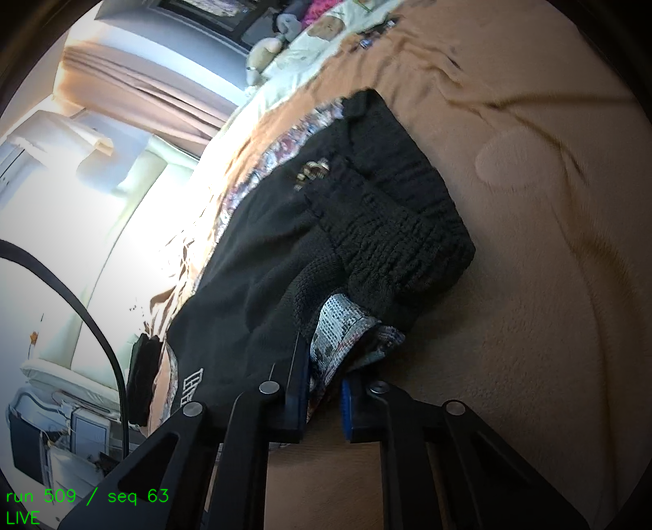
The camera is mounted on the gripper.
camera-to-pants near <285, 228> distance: 0.190 meters
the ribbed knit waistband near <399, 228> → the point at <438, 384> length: 0.073 meters
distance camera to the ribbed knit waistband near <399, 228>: 0.117 meters
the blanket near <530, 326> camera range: 0.080 meters
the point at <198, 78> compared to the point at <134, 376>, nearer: The point at <134, 376>
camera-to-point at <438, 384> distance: 0.101 meters
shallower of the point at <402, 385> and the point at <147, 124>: The point at <402, 385>
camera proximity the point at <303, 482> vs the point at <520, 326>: The point at <520, 326>
